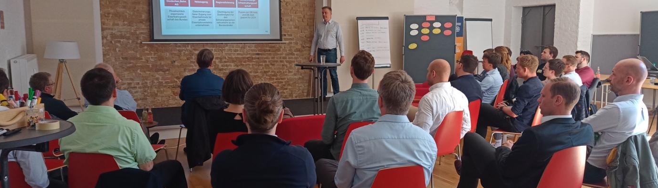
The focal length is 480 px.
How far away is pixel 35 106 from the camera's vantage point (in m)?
2.38

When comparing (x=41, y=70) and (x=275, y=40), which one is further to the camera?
(x=275, y=40)

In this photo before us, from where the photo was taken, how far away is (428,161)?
2247 mm

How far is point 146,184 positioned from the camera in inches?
85.9

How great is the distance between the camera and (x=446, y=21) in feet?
29.8

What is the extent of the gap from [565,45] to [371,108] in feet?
23.7

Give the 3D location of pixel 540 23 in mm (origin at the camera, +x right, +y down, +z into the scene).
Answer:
(4367, -1465, 9821)

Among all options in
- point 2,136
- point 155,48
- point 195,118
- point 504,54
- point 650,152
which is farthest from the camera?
point 155,48

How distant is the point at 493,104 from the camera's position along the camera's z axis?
5.52 meters

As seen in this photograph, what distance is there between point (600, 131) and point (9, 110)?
10.7ft

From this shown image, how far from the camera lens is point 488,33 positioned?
10.0 metres

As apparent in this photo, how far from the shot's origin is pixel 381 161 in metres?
2.16

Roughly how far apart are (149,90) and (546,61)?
247 inches

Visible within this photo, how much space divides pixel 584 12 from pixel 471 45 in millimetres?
2109

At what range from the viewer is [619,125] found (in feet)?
9.34

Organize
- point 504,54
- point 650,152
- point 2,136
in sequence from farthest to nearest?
1. point 504,54
2. point 650,152
3. point 2,136

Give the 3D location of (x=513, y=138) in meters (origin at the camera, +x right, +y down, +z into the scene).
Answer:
(2.21, 0.53, 5.70)

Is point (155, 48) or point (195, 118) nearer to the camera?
point (195, 118)

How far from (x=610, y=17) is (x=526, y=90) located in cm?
557

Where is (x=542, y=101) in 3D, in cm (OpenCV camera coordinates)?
(115, 4, 256)

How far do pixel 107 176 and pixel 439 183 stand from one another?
9.22 feet

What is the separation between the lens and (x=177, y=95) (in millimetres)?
8099
